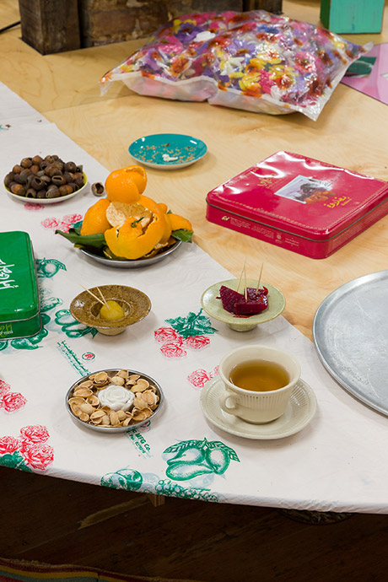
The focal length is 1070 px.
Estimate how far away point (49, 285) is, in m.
1.568
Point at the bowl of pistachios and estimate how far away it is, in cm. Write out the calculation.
Pixel: (114, 400)
Edges: (66, 404), (163, 396)
Span in the image = √((163 - 66)² + (404 - 396)²) = 97 px
Real span ≈ 11.8 cm
Depth = focal length × real span / span in the image = 1070 × 11.8 / 97 = 130.2 cm
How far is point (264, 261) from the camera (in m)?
1.649
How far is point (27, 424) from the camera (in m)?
1.297
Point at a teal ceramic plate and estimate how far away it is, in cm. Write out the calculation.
Pixel: (237, 320)
Edges: (201, 304), (283, 308)
Span in the image = √((283 - 201)² + (308 - 304)²) = 82 px
Real span ≈ 11.2 cm
Depth = focal length × real span / span in the image = 1070 × 11.2 / 82 = 146.1 cm
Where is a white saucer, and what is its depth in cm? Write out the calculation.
Pixel: (260, 431)
Edges: (202, 411), (313, 415)
Span in the image = √((313 - 202)² + (415 - 411)²) = 111 px
Real span ≈ 13.3 cm
Depth = focal length × real span / span in the image = 1070 × 13.3 / 111 = 128.2 cm
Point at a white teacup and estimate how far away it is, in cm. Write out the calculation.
Pixel: (253, 398)
Edges: (239, 417), (277, 349)
Span in the image = √((277 - 239)² + (417 - 349)²) = 78 px
Real span ≈ 9.1 cm
Depth = focal length × real span / span in the image = 1070 × 9.1 / 78 = 124.8 cm
